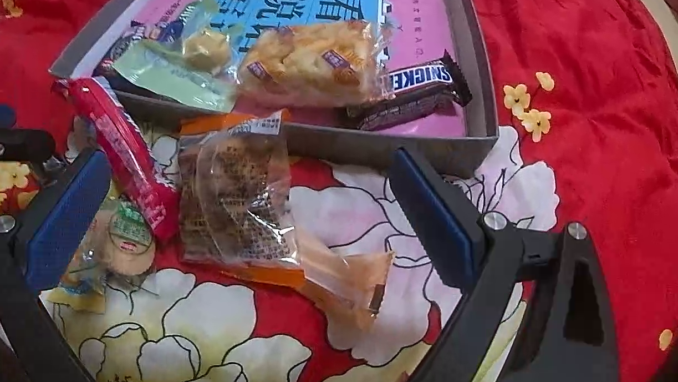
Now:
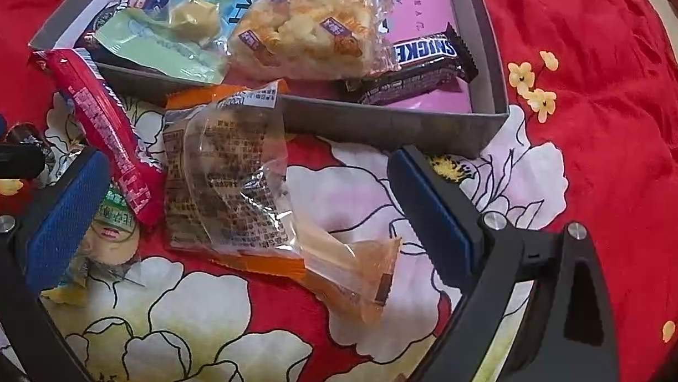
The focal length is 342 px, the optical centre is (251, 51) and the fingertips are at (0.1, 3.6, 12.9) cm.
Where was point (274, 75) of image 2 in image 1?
[280, 103]
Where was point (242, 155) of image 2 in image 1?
[249, 177]
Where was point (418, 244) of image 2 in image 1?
[411, 256]
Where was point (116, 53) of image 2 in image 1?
[134, 82]
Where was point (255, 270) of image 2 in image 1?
[260, 280]
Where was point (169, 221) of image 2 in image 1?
[183, 236]
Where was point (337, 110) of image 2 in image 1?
[337, 136]
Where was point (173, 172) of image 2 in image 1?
[187, 192]
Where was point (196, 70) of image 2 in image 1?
[208, 98]
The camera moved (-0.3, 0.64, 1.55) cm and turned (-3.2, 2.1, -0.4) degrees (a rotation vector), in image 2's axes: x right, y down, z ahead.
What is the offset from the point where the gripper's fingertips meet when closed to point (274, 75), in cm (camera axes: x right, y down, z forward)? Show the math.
Same point in image 1: (280, 103)
Lens distortion: small
Without the rotation = (280, 103) rotated by (3.2, -2.1, 0.4) degrees = (267, 84)
Disparity in y = 84 − 75 = 9 px, too small to triangulate
Depth by eye ≈ 18.7 cm
Right of the camera = (x − centre x) × depth / focal length = (274 − 251) × 18.7 / 342 = 1.3 cm
Down from the camera = (y − centre y) × depth / focal length = (75 − 51) × 18.7 / 342 = 1.3 cm
Offset = (right, down, depth) − fingertips = (1.3, 1.3, 18.7) − (0.1, 3.6, 12.9) = (1.2, -2.3, 5.8) cm
Between the fingers? no
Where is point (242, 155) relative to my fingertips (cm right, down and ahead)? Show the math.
Same point in image 1: (249, 177)
Lens distortion: small
Without the rotation = (249, 177) rotated by (3.2, -2.1, 0.4) degrees = (236, 156)
Disparity in x = 236 − 242 = -6 px, too small to triangulate
Depth by eye ≈ 13.3 cm
Right of the camera ≈ -0.4 cm
Down from the camera ≈ 4.2 cm
Offset = (right, down, depth) − fingertips = (-0.4, 4.2, 13.3) − (0.1, 3.6, 12.9) = (-0.5, 0.6, 0.4) cm
Between the fingers? yes
